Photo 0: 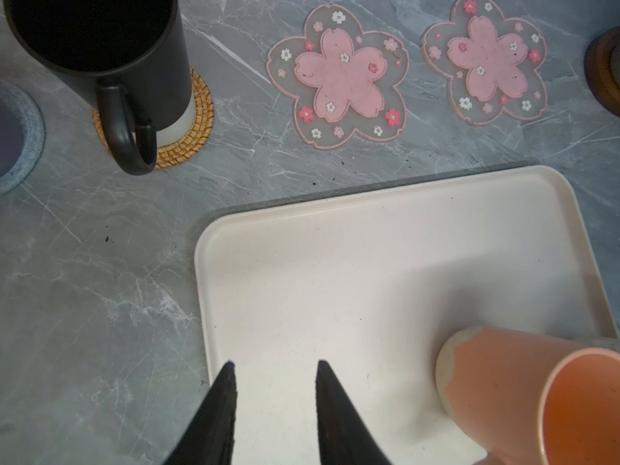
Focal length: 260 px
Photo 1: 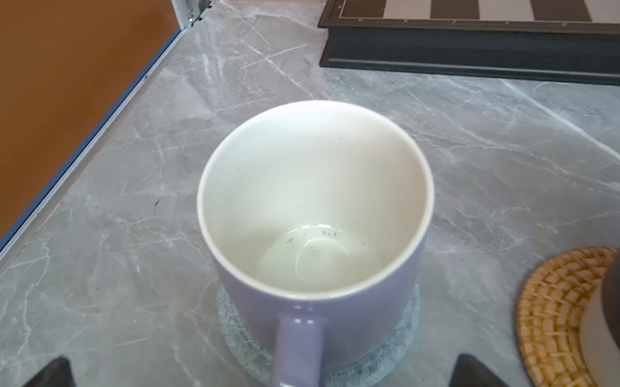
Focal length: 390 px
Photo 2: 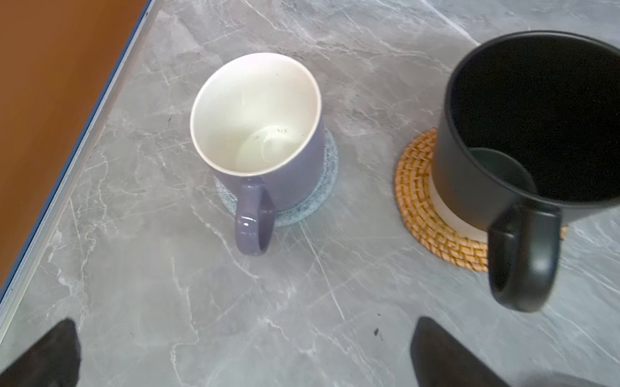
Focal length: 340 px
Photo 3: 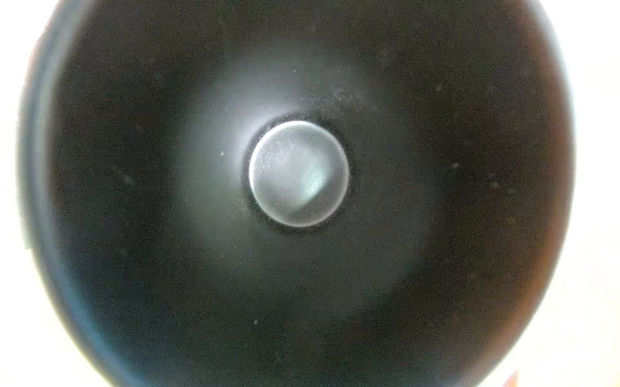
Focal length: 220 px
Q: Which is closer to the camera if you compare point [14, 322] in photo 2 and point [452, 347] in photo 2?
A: Should be point [452, 347] in photo 2.
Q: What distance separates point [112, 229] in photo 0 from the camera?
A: That's 0.207 meters.
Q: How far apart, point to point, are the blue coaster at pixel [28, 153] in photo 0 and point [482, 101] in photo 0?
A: Around 0.451 meters.
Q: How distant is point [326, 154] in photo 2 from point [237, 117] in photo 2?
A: Estimated: 0.081 meters.
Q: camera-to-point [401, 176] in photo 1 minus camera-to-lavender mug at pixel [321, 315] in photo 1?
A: By about 0.038 meters.
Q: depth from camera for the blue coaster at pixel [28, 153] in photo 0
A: Maybe 0.193 meters.
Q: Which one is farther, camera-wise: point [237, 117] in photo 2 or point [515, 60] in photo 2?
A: Point [237, 117] in photo 2 is the farther one.
